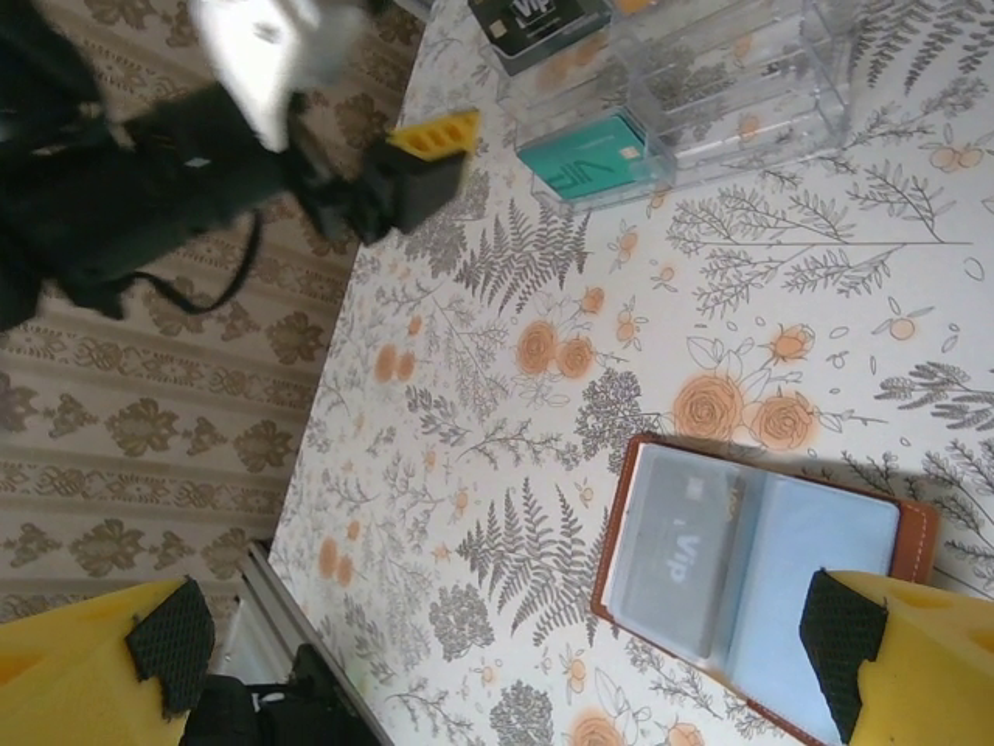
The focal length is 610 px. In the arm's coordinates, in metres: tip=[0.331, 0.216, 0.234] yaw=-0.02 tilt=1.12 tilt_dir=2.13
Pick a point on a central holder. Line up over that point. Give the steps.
Central holder: at (920, 527)
Where the gripper would land: (941, 612)
Offset right in the image: about 0.007 m (measured in the arm's xy plane; from this camera angle, the point appears left of the landing spot)
Offset up in the image: about 0.029 m
Image right, in the arm's axes = (cos(yaw), sin(yaw)) = (cos(-0.02), sin(-0.02)) = (1.000, -0.020)
Image up, in the arm's axes = (-sin(yaw), cos(yaw)) = (0.020, 1.000)
Move = offset right * image right + offset up * image up = 0.007 * (1.000, -0.020) + 0.029 * (0.020, 1.000) = (0.008, 0.029) m
Target = tip + move = (0.331, 0.216) + (0.008, 0.029) = (0.339, 0.245) m
Distance to move = sqrt(0.008^2 + 0.029^2) = 0.030 m
Already lined up (within 0.02 m)? 0.030 >= 0.02, so no
